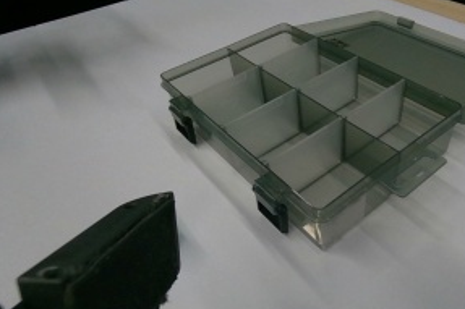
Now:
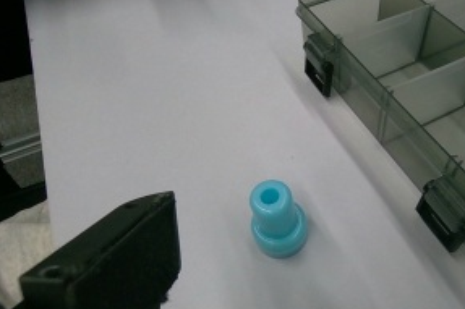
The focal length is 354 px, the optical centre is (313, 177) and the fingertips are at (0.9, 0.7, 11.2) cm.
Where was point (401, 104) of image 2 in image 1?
[229, 134]
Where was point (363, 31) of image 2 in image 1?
[208, 91]
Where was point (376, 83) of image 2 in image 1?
[214, 124]
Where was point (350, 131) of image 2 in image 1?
[214, 166]
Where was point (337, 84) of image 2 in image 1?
[202, 133]
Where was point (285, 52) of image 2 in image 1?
[162, 117]
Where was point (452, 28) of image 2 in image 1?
[274, 79]
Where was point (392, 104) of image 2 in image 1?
[225, 136]
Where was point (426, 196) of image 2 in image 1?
[256, 195]
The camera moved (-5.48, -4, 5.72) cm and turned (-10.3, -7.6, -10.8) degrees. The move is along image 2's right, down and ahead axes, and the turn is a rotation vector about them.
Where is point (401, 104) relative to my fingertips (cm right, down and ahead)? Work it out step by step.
Same point in image 1: (229, 134)
Lens distortion: small
With the camera's turn undone = (229, 134) rotated by (10.3, 7.6, 10.8) degrees = (290, 58)
Parallax in x = 290 - 401 = -111 px
Pixels from centre = 290 - 313 = -23 px
Depth = (focal length · move right - pixels from centre · move ahead) / parallax = (354 · (-5.48) - (-23) · 5.72) / (-111) = (-1939.92 - (-131.56)) / (-111) = -1808.36 / (-111) = 16.3 cm
Right of the camera = (x - centre x) · depth / focal length = (401 - 313) · 16.3 / 354 = 4.1 cm
Down from the camera = (y - centre y) · depth / focal length = (104 - 177) · 16.3 / 354 = -3.4 cm
From the fingertips = (right, down, depth) - fingertips = (4.1, -3.4, 16.3) - (0.9, 0.7, 11.2) = (3.2, -4.1, 5.1) cm
Between the fingers? no
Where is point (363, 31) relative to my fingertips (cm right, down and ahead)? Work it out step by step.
Same point in image 1: (208, 91)
Lens distortion: small
With the camera's turn undone = (208, 91) rotated by (10.3, 7.6, 10.8) degrees = (277, 9)
Parallax in x = 277 - 363 = -86 px
Pixels from centre = 277 - 313 = -36 px
Depth = (focal length · move right - pixels from centre · move ahead) / parallax = (354 · (-5.48) - (-36) · 5.72) / (-86) = (-1939.92 - (-205.92)) / (-86) = -1734 / (-86) = 20.2 cm
Right of the camera = (x - centre x) · depth / focal length = (363 - 313) · 20.2 / 354 = 2.9 cm
Down from the camera = (y - centre y) · depth / focal length = (31 - 177) · 20.2 / 354 = -8.3 cm
From the fingertips = (right, down, depth) - fingertips = (2.9, -8.3, 20.2) - (0.9, 0.7, 11.2) = (2.0, -9.0, 9.0) cm
Between the fingers? no
